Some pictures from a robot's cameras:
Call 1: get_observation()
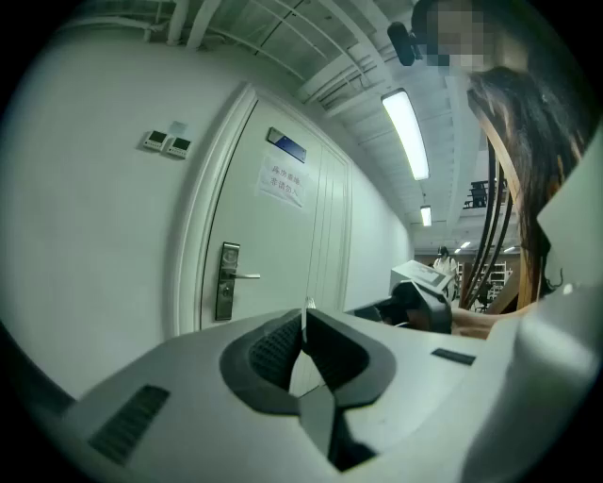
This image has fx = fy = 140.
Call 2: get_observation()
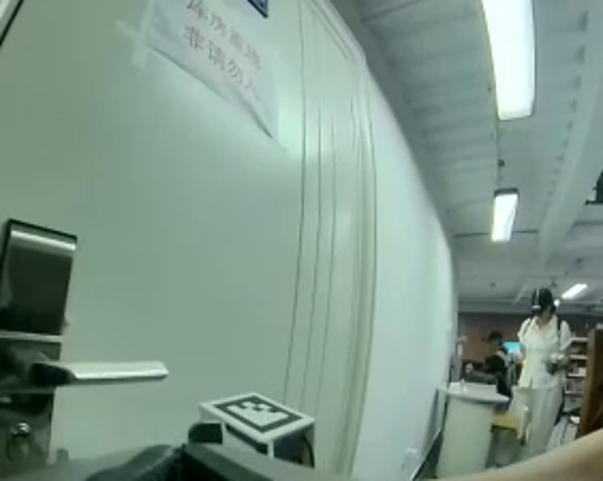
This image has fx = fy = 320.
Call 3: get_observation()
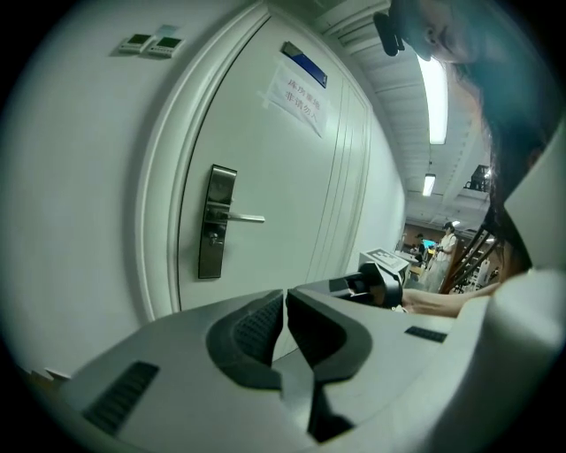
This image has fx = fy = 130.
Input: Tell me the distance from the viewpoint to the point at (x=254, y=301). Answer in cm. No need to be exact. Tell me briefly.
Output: Somewhere near 8 cm.
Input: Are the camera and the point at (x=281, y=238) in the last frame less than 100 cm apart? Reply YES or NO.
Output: YES
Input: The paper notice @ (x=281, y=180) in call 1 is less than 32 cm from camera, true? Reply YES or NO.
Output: NO
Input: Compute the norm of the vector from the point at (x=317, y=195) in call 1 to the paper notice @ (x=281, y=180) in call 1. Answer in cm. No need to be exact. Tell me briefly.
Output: Roughly 27 cm in a straight line.
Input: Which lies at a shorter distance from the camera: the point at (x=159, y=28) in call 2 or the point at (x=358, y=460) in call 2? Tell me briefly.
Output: Looks like the point at (x=159, y=28) in call 2.
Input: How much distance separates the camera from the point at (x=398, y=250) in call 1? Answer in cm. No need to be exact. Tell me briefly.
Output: 228 cm, roughly.
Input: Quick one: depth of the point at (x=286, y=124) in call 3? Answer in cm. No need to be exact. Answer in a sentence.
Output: It's about 39 cm away.
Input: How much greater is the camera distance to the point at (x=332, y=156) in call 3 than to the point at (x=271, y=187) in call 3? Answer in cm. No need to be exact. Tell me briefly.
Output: Something like 15 cm.
